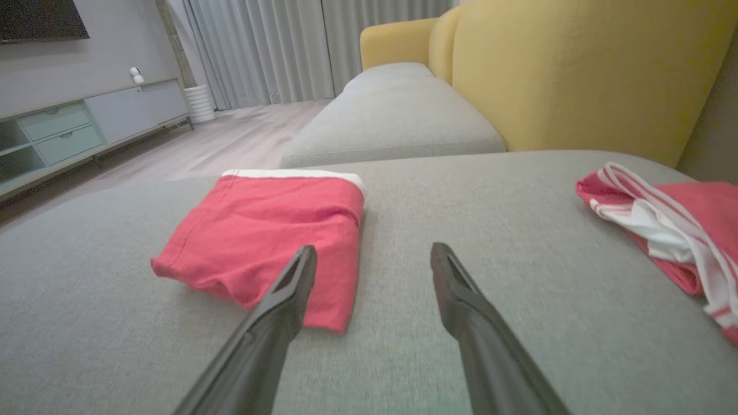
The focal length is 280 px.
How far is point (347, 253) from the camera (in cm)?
22.1
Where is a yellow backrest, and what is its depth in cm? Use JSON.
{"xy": [585, 74], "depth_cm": 48.6}
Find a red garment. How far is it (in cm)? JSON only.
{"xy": [262, 215], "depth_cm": 25.3}
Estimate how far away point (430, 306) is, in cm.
20.6
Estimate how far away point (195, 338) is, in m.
0.207
